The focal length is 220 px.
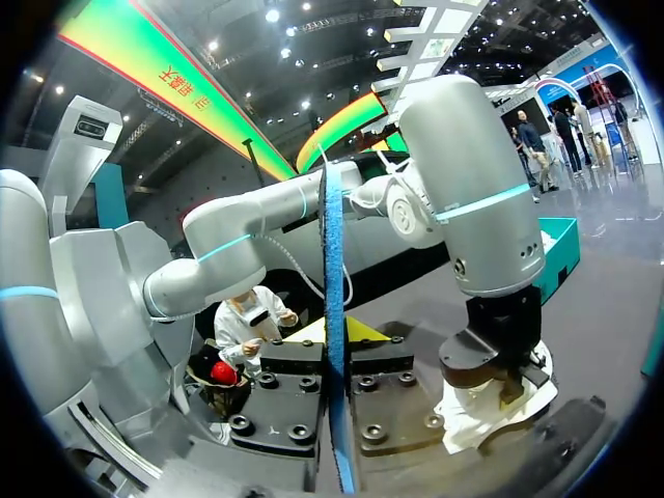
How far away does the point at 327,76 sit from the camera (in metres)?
4.708

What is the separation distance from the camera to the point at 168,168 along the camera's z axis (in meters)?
5.018

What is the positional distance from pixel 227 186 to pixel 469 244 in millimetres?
6719

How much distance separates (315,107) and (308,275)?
5.398m

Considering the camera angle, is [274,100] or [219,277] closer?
[219,277]

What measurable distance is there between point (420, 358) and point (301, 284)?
7.383ft

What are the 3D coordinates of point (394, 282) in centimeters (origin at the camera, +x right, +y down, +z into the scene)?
(75.3, 57.2, 276.5)

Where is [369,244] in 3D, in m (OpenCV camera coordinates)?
(0.404, 0.067, 2.692)

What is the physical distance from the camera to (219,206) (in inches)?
14.91

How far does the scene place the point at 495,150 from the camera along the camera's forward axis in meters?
0.120

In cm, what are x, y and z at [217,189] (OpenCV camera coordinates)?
(-354.2, -146.6, 572.9)

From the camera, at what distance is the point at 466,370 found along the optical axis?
14.0 centimetres

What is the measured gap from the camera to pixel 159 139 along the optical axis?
386.9cm

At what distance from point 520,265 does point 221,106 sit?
606.4 cm

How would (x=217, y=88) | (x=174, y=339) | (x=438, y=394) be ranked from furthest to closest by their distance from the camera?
(x=217, y=88) → (x=174, y=339) → (x=438, y=394)

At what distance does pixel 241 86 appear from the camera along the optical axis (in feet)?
13.246

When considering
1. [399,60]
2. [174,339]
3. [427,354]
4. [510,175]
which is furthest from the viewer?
[399,60]

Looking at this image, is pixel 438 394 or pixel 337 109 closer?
pixel 438 394

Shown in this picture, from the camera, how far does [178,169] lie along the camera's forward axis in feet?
17.816

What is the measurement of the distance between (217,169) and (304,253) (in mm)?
4985

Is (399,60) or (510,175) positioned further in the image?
(399,60)

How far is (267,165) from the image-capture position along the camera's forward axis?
6130mm

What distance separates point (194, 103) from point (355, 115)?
452.8 centimetres
